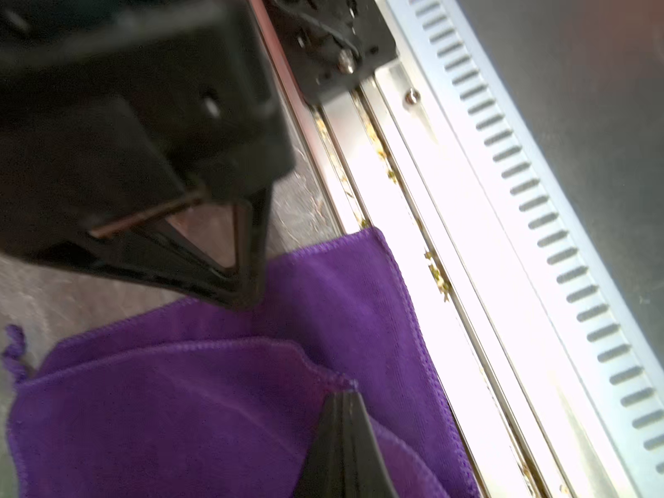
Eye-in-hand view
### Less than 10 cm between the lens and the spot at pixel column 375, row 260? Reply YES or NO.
NO.

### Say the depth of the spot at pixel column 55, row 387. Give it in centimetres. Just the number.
21

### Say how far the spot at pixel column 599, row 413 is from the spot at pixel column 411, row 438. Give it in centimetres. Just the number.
10

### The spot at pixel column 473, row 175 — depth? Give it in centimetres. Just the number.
18

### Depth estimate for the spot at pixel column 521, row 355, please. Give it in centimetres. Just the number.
16

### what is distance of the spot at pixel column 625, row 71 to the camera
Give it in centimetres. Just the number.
16

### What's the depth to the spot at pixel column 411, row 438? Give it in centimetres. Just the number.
16

